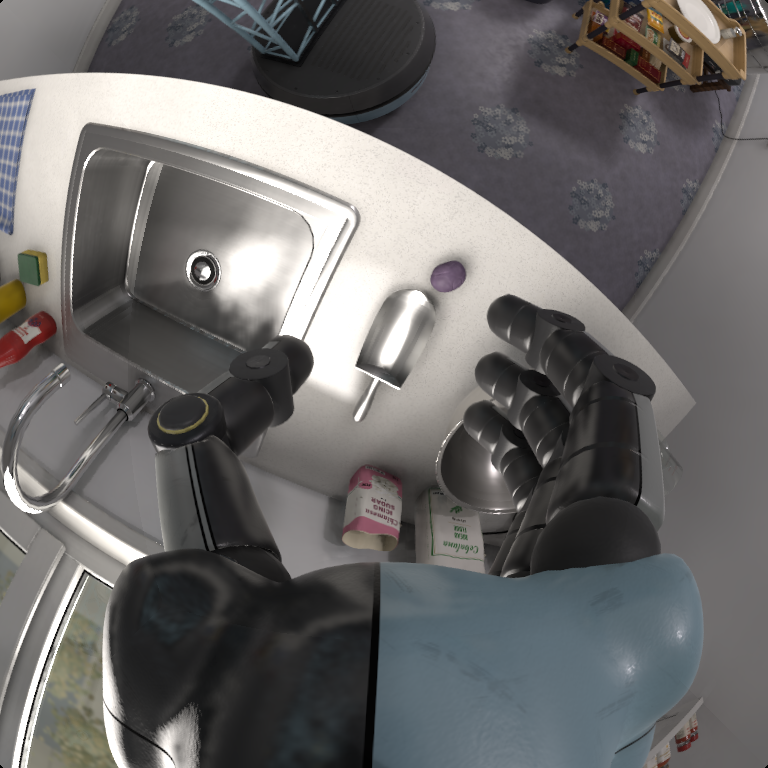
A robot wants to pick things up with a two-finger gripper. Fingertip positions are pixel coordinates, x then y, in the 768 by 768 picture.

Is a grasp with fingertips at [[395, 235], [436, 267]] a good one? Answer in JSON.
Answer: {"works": false, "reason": "finger_hits_object"}

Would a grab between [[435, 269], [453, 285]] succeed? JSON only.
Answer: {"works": false, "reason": "too_narrow"}

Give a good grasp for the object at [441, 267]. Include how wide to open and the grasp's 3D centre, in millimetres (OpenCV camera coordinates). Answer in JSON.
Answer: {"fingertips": [[440, 253], [452, 294]], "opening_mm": 57, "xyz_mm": [81, -141, 398]}

